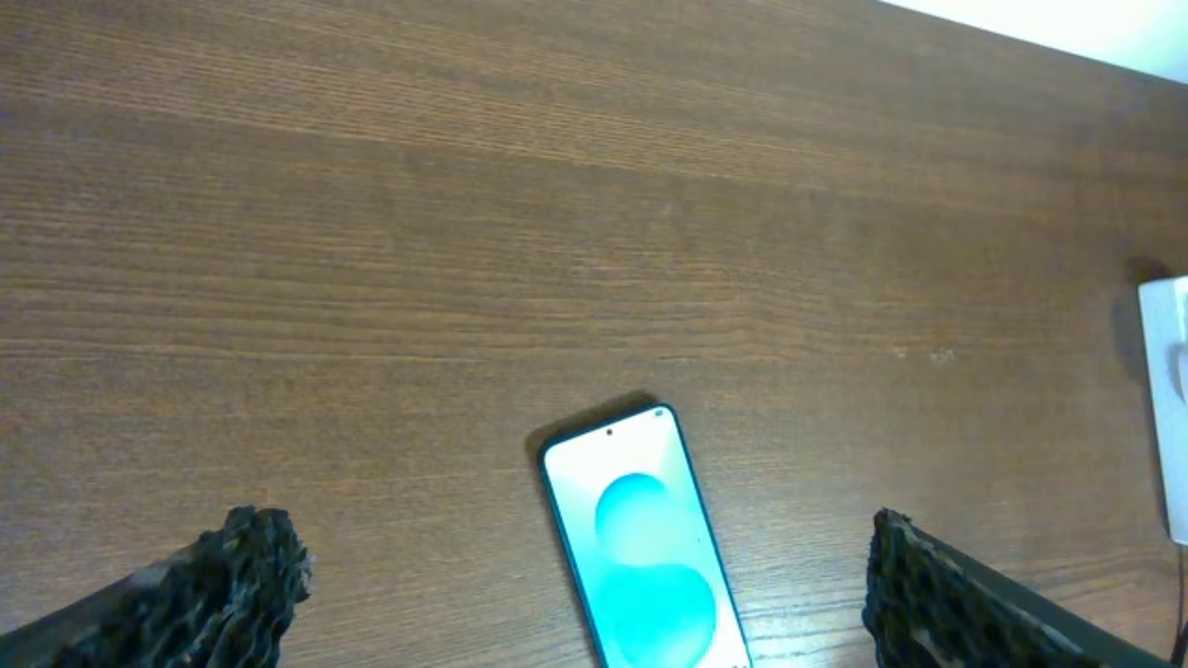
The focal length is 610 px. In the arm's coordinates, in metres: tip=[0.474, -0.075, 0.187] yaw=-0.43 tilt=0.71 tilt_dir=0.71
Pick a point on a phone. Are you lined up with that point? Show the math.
Phone: at (617, 470)
Where the gripper would land if lowered straight down: (446, 477)
Offset right in the image ≈ 0.082 m
Offset up in the image ≈ 0.004 m
Image right, in the arm's axes = (cos(yaw), sin(yaw)) = (cos(-0.43), sin(-0.43)) = (0.909, -0.417)
Image up, in the arm's axes = (-sin(yaw), cos(yaw)) = (0.417, 0.909)
Move = offset right × image right + offset up × image up = 0.082 × (0.909, -0.417) + 0.004 × (0.417, 0.909) = (0.076, -0.031) m
Target = tip + move = (0.474, -0.075) + (0.076, -0.031) = (0.550, -0.106) m
Length of the move = √(0.076² + (-0.031)²) = 0.082 m
Lined up (within 0.02 m)? 0.082 ≥ 0.02, so no
